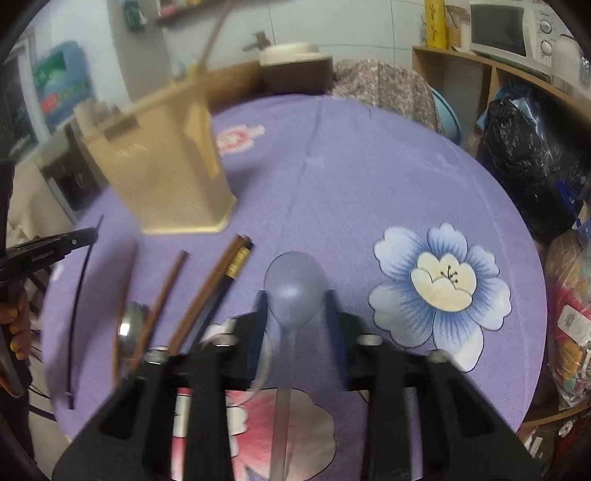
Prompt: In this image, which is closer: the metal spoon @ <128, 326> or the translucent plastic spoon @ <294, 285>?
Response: translucent plastic spoon

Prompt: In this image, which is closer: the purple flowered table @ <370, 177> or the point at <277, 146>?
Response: purple flowered table @ <370, 177>

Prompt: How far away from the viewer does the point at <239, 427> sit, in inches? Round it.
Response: 4

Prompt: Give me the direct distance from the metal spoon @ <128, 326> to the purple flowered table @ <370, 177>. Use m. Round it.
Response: 0.31

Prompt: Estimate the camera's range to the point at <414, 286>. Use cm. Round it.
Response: 17

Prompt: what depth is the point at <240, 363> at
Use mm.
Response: 68

